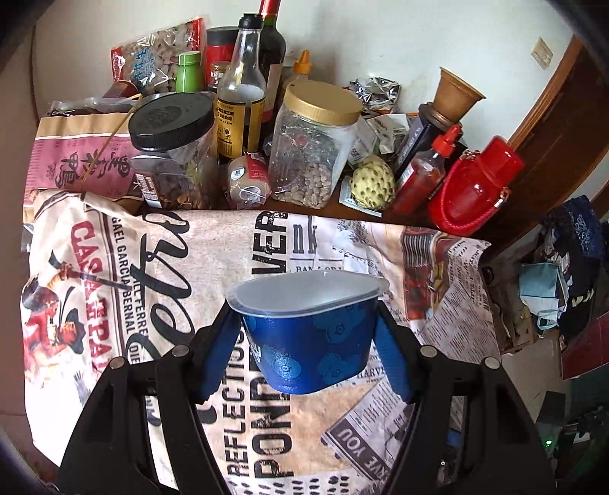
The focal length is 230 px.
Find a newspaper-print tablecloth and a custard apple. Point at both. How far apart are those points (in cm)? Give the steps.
Newspaper-print tablecloth: pixel (190, 247), depth ≈ 25.9 cm
Custard apple: pixel (371, 182), depth ≈ 31.1 cm
Gap across the image ≈ 24.8 cm
Depth gap = 31.1 − 25.9 = 5.2 cm
Straight-line distance = √(gap across the image² + depth gap²) = √(24.8² + 5.2²) = 25.3 cm
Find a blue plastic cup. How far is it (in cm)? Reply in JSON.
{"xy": [310, 342], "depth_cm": 8.9}
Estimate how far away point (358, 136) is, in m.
0.351
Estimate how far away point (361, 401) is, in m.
0.211
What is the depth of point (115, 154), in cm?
22.8
